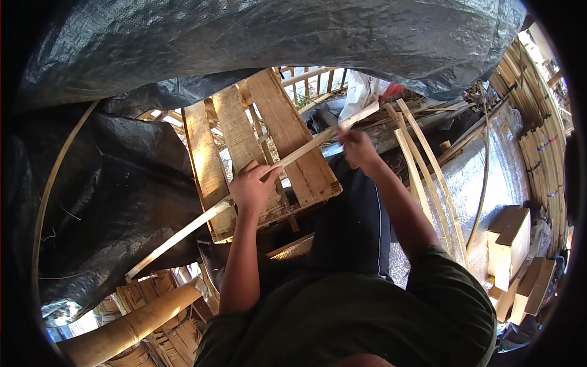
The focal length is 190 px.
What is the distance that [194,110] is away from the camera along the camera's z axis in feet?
1.73

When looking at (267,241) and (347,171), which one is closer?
(347,171)

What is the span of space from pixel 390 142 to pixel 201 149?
3.265 ft

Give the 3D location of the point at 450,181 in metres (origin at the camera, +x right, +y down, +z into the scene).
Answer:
(0.603, 0.012, 0.522)

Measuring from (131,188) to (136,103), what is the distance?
33.8 cm

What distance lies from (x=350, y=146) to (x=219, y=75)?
445 mm

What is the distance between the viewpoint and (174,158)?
73.0cm

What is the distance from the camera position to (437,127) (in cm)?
103.2

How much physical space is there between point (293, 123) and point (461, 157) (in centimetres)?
70.7

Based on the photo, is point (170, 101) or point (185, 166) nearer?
point (170, 101)

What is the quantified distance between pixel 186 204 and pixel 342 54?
808 millimetres

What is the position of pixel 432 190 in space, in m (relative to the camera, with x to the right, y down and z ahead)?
(0.499, 0.043, 0.530)

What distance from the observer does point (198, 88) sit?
48.8 centimetres

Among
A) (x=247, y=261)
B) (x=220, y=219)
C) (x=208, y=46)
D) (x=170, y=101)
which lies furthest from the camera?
(x=170, y=101)

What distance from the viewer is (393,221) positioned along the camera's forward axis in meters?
0.38

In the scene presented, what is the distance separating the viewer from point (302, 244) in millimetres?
600

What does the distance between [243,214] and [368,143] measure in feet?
1.03

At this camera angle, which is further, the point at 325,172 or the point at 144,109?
the point at 144,109

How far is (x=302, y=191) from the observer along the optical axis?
435 mm

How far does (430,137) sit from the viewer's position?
3.613ft

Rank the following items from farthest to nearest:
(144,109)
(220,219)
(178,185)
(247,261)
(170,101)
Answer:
1. (178,185)
2. (144,109)
3. (170,101)
4. (220,219)
5. (247,261)

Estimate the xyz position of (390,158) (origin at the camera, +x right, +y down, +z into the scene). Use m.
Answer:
(0.642, -0.131, 1.099)

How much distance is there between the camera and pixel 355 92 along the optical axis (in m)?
0.85
